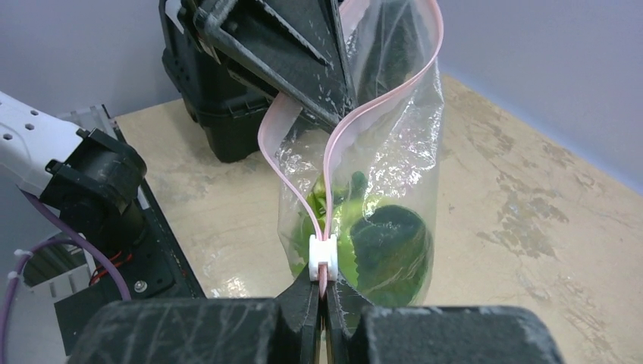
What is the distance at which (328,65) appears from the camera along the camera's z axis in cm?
16.1

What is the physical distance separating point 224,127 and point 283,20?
338mm

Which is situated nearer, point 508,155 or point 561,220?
point 561,220

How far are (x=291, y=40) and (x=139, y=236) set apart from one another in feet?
1.183

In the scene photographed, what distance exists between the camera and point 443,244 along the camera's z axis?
1.554 ft

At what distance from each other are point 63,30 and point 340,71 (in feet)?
1.795

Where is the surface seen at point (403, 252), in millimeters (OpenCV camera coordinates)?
(36, 31, 157)

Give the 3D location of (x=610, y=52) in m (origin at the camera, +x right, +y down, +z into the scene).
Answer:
(0.491, -0.231, 0.565)

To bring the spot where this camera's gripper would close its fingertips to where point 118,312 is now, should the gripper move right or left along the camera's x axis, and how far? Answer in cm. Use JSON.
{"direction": "left", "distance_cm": 1.9}

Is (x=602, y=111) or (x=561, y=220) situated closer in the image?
(x=561, y=220)

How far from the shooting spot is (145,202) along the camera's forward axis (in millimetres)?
468

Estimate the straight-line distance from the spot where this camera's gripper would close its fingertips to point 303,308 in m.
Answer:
0.061

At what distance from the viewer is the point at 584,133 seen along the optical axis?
0.640 meters

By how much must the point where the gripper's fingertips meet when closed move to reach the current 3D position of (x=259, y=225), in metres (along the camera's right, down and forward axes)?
(-0.093, 0.020, 0.318)

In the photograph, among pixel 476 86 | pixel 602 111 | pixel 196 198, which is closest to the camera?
pixel 196 198

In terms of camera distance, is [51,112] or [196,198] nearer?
[196,198]

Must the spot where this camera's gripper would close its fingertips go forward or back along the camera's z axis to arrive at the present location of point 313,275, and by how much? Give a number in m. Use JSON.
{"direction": "back", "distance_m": 0.034}

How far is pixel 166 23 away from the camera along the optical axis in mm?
452

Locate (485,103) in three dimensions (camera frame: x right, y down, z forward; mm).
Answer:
(357, -186, 737)

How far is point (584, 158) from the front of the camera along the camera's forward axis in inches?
25.18

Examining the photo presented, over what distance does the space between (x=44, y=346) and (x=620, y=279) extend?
2.365 ft

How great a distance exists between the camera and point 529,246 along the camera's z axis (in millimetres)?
486

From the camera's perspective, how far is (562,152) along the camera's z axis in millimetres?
645

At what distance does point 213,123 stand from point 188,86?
0.217 feet

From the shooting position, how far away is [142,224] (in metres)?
0.417

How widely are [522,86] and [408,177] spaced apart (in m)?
0.693

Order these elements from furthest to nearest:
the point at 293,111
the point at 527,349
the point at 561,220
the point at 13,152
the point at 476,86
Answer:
the point at 476,86 → the point at 561,220 → the point at 13,152 → the point at 293,111 → the point at 527,349
